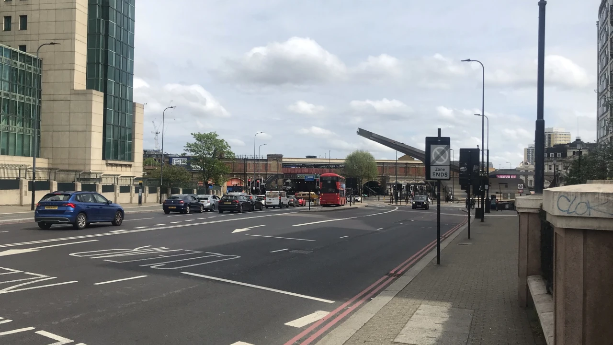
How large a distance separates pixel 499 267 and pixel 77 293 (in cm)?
992

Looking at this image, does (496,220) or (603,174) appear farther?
(496,220)

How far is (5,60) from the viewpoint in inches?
1813

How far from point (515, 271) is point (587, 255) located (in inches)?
361

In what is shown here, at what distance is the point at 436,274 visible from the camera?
1144 cm

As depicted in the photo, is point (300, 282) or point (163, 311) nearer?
point (163, 311)

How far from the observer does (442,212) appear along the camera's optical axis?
162ft

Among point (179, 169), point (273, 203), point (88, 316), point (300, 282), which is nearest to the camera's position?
point (88, 316)

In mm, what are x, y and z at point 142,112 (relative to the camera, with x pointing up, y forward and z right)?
(8034, 65062, -22102)

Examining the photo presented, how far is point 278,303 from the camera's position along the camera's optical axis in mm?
8438

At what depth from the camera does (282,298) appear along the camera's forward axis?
8.84 m

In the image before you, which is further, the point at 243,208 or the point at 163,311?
the point at 243,208

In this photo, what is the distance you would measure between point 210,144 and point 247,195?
35.3 metres

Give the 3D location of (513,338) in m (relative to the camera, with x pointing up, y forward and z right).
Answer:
(-2.16, 6.30, 2.69)

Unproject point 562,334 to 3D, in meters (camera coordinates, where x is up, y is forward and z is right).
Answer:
(-1.19, 3.54, 1.88)

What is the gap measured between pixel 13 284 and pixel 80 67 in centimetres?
4828

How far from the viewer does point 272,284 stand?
32.8 feet

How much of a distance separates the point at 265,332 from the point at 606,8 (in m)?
80.7

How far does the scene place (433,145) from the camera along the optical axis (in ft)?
43.6

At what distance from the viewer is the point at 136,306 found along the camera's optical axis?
768cm

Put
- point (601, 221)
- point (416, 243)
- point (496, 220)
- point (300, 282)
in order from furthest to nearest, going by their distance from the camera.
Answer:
point (496, 220), point (416, 243), point (300, 282), point (601, 221)

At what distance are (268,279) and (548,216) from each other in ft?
24.3

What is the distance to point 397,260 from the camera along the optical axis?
1433 cm
